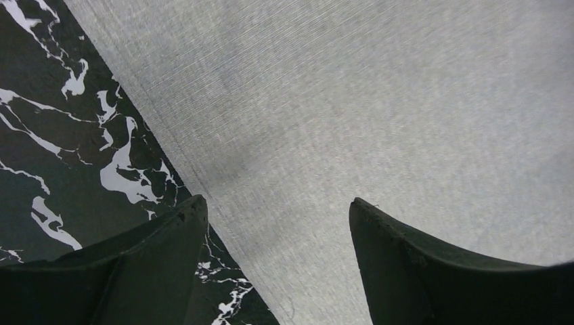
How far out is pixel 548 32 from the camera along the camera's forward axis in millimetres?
235

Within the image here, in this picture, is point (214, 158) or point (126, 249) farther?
point (214, 158)

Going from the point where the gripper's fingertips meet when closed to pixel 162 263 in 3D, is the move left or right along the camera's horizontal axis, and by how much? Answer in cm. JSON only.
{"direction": "left", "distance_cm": 3.6}

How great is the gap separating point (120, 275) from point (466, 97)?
0.26 metres

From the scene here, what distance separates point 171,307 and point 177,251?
1.9cm

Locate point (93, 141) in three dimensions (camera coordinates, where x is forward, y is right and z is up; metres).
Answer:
(0.173, -0.112, 0.014)

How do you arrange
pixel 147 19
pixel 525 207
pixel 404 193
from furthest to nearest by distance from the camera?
pixel 525 207 > pixel 404 193 > pixel 147 19

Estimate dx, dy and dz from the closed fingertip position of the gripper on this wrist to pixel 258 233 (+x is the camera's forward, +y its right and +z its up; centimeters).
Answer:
(7.4, -1.5, -3.4)

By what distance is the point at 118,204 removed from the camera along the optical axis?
0.19 metres

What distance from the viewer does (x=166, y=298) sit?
3.80 inches

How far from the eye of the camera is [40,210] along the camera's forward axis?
17.7 cm

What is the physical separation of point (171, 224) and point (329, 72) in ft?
0.48

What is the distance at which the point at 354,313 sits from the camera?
28.2 cm

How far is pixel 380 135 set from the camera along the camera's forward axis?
22.4 cm

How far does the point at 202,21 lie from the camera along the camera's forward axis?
168 millimetres

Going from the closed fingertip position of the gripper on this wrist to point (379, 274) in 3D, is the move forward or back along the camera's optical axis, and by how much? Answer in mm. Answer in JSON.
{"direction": "back", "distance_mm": 46}

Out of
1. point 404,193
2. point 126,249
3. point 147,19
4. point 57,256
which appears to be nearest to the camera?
point 126,249

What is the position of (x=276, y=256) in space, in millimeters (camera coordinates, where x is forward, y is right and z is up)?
(235, -4, -73)

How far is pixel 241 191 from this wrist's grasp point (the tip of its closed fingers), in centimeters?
6.5

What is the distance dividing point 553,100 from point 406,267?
290mm

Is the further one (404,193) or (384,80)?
(404,193)

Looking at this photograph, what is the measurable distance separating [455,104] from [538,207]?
17.6 cm

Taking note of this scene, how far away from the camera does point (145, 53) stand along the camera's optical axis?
16.5 centimetres

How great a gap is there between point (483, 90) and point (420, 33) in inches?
3.15

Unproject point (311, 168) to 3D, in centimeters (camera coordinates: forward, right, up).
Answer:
(21.8, 2.2, -0.2)

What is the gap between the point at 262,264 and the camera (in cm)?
23.4
